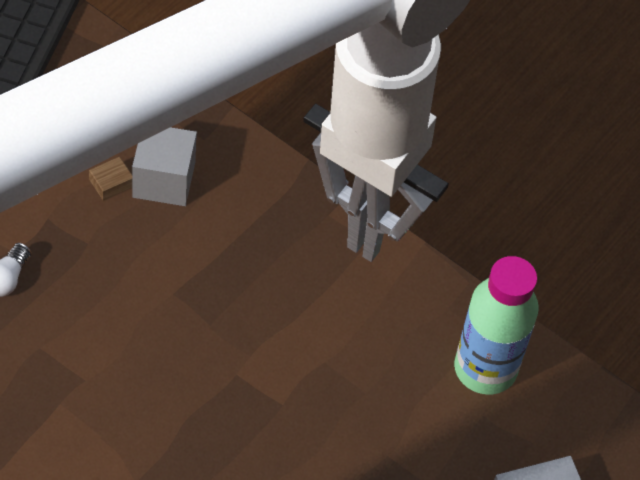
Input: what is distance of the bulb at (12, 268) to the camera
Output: 1.37 m.
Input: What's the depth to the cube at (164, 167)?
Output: 1.40 m.
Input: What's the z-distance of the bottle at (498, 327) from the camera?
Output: 1.30 m.
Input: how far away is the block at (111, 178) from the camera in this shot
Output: 1.43 m.
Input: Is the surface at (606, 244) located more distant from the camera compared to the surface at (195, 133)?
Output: Yes.
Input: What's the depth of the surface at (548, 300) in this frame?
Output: 2.35 m.
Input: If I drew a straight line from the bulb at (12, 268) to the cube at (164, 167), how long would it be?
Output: 0.13 m.
